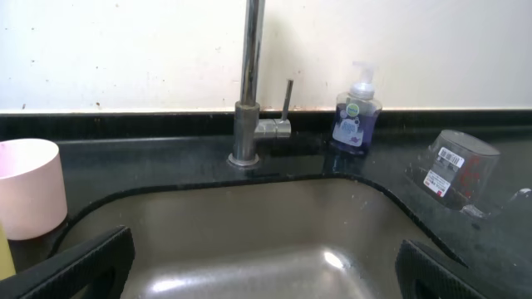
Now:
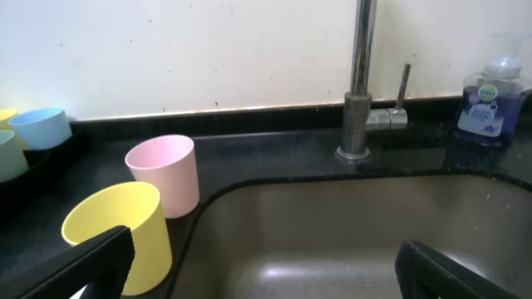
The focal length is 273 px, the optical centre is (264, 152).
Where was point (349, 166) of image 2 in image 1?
[240, 172]
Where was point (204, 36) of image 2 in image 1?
[80, 26]
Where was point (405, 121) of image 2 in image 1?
[289, 131]
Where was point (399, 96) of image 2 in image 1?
[284, 108]
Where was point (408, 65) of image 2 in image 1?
[290, 80]
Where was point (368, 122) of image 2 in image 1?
[257, 131]
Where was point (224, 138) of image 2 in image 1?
[107, 142]
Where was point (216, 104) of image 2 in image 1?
[97, 104]
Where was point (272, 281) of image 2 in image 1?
[160, 295]
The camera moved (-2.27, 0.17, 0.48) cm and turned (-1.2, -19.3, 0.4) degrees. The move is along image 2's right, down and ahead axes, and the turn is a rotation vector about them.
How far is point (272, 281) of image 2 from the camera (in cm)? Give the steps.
Match in image 1: (160, 295)
Lens distortion: small
Corrected for the turn = (160, 295) rotated by (1.2, 19.3, -0.4) degrees = (258, 279)
Shift in x = 258 - 272 = -14 px
Pixels from centre = 258 - 264 = -6 px
Depth = (focal length * move right - pixels from centre * move ahead) / shift = (273 * (-2.27) - (-6) * 0.48) / (-14) = (-619.71 - (-2.88)) / (-14) = -616.83 / (-14) = 44.1 cm
